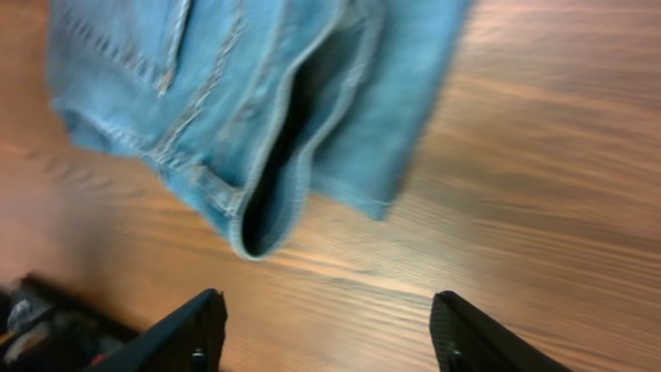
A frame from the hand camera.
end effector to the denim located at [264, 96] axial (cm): 11.7
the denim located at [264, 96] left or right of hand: left
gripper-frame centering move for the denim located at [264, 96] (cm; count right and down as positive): -3.5, -3.8
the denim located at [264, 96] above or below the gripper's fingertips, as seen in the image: above
